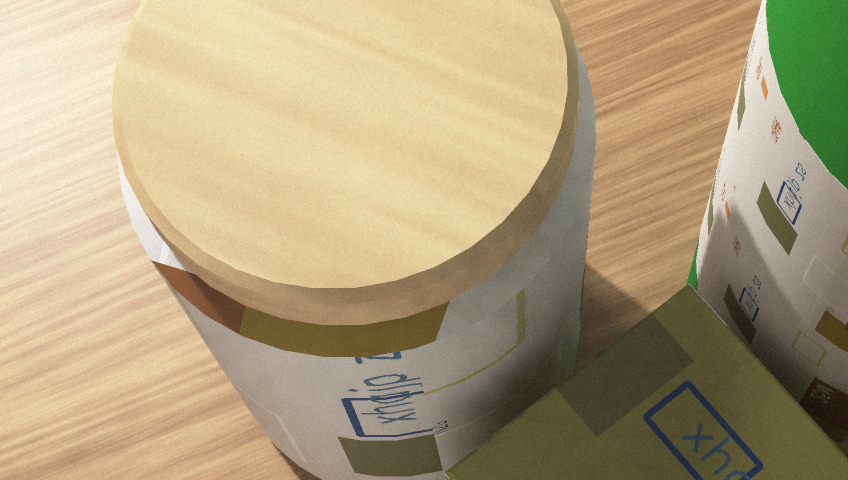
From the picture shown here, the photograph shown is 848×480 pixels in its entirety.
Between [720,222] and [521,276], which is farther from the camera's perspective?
[720,222]

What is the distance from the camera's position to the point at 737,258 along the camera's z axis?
11.87 inches

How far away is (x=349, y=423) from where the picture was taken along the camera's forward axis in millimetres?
308

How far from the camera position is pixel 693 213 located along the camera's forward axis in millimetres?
401

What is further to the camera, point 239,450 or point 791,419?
point 239,450

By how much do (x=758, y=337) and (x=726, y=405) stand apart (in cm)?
2.2

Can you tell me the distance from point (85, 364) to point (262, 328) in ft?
0.47

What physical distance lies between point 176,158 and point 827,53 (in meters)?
0.11

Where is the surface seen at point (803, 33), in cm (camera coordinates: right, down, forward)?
(5.5, -3.0, 22.3)

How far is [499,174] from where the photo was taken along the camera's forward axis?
255 mm

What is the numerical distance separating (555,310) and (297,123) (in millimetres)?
71

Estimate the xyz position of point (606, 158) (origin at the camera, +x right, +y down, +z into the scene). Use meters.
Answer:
(0.049, -0.022, 0.409)

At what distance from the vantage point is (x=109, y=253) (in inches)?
16.08

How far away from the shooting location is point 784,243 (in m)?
0.27

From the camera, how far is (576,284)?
0.32 meters

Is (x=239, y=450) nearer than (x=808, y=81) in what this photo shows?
No

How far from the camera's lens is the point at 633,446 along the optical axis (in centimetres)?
29.5
